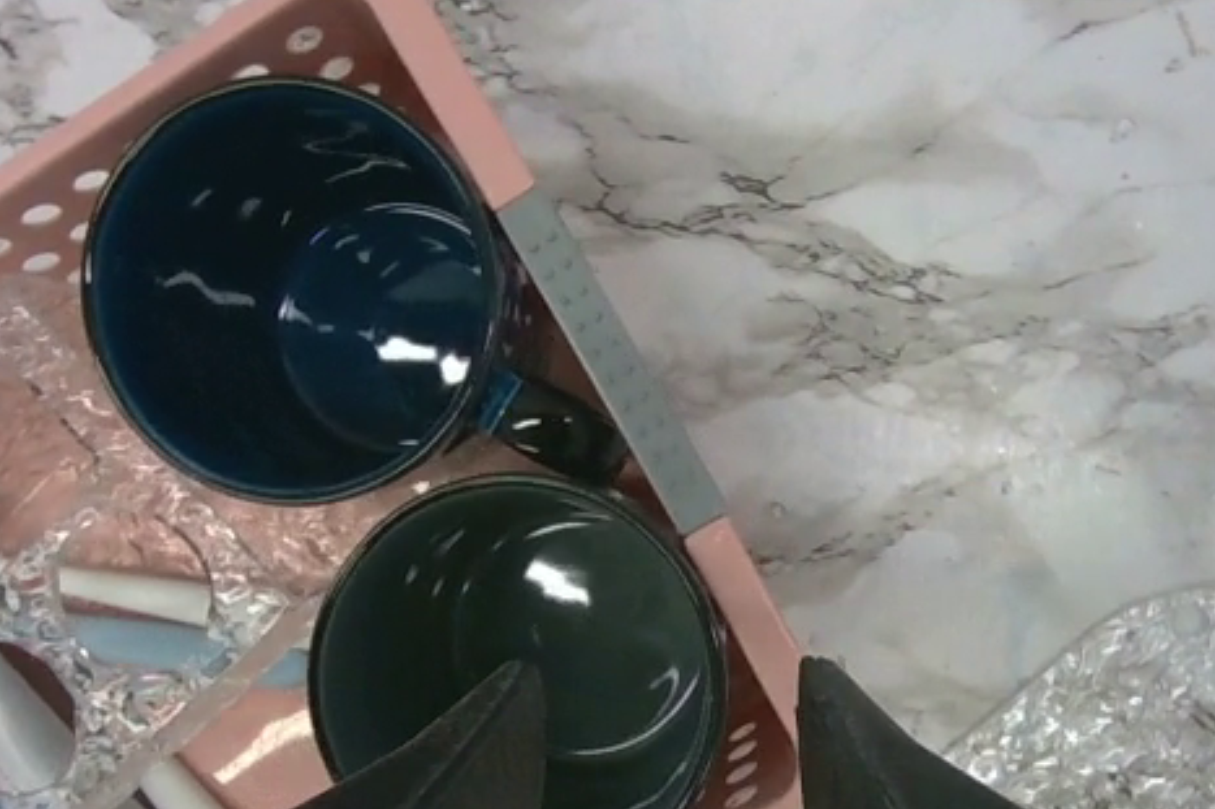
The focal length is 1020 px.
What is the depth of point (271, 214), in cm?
25.3
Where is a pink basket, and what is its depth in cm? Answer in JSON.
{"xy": [349, 22], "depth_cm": 22.4}
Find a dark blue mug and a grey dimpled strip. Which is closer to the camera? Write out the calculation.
Dark blue mug: pixel (303, 310), depth: about 28.8 cm
Grey dimpled strip: pixel (534, 230), depth: about 21.2 cm
Comparison: 21.2 < 28.8
Closer to the camera: grey dimpled strip
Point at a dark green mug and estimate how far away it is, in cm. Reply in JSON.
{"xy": [539, 570], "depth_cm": 28.9}
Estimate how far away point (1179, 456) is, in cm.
28.8
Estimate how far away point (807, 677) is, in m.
0.133
